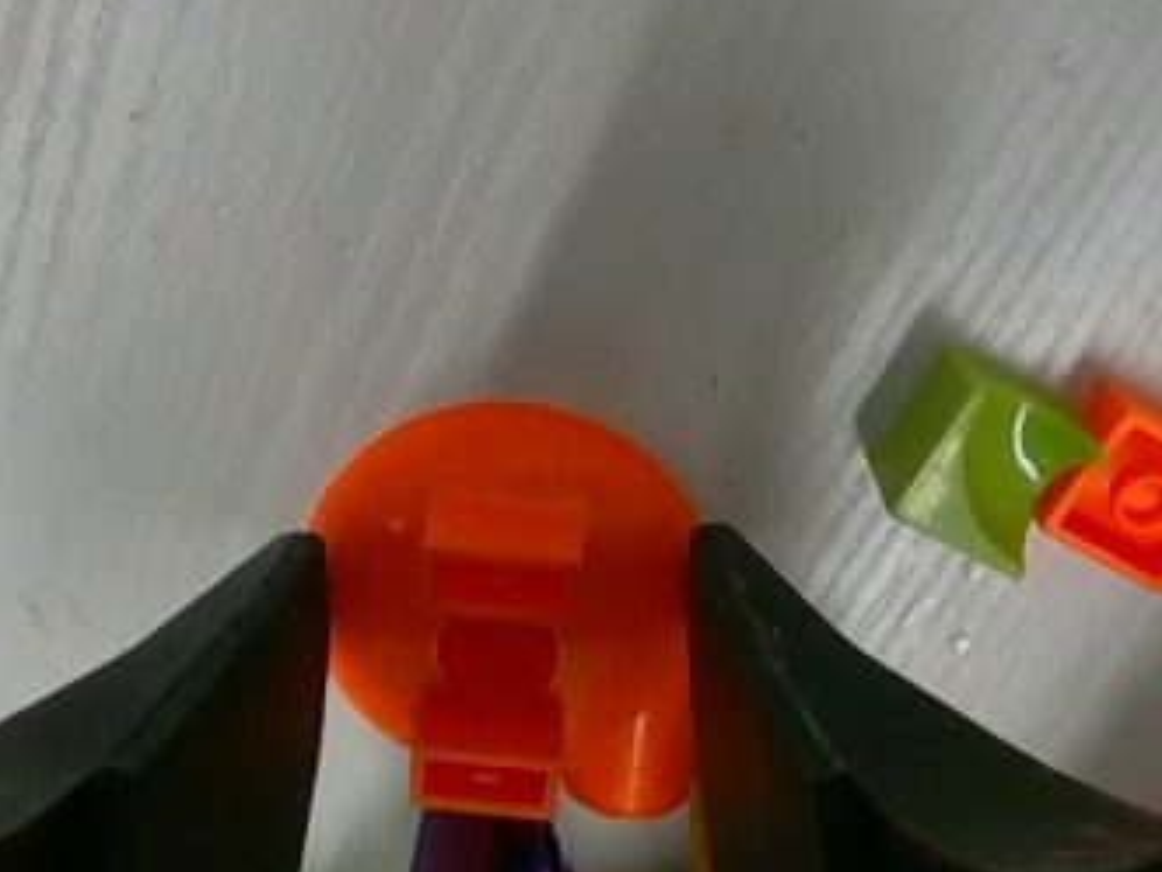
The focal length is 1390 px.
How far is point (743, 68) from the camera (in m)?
0.134
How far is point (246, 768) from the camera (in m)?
0.101
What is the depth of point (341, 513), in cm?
14.7
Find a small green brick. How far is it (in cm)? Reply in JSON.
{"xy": [981, 443], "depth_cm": 13.7}
